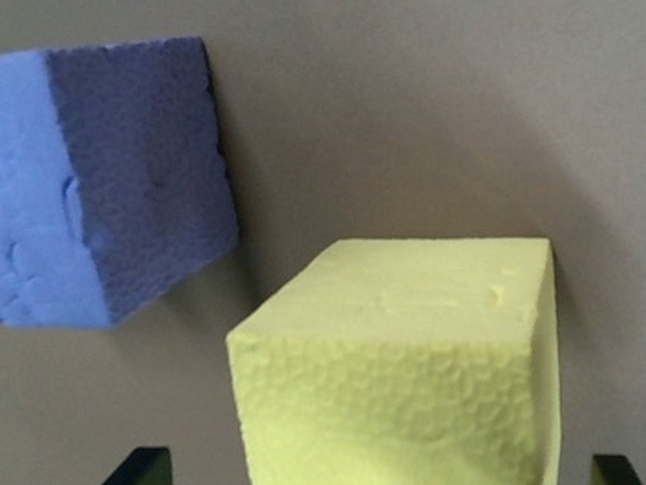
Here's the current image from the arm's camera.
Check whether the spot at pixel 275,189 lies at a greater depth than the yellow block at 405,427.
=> yes
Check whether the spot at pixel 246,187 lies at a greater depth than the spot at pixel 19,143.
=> yes
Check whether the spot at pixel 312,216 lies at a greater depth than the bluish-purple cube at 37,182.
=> yes
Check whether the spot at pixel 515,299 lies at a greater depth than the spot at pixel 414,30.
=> no
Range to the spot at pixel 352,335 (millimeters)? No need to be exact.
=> 133
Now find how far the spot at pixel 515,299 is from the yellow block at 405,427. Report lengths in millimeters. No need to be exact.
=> 33
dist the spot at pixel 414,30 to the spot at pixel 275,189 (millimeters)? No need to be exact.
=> 58
